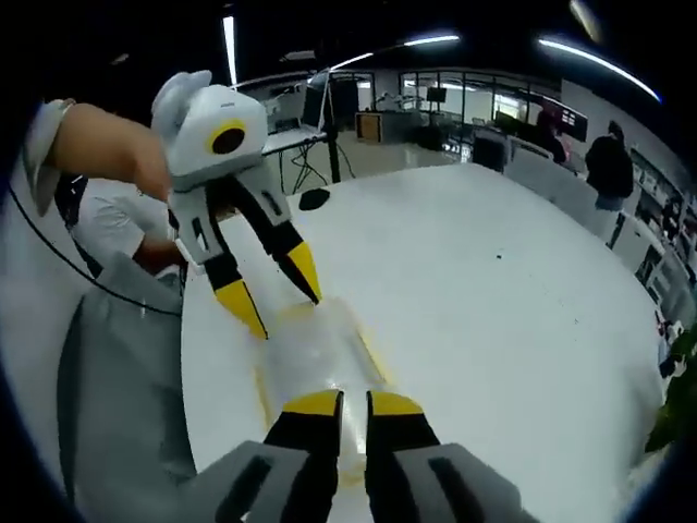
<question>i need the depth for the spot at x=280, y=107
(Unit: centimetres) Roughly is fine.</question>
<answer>Around 418 cm.</answer>
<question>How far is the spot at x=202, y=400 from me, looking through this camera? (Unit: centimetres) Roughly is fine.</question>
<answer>Around 22 cm.</answer>
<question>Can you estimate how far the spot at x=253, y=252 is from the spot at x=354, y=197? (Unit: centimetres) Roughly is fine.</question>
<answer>Around 31 cm.</answer>
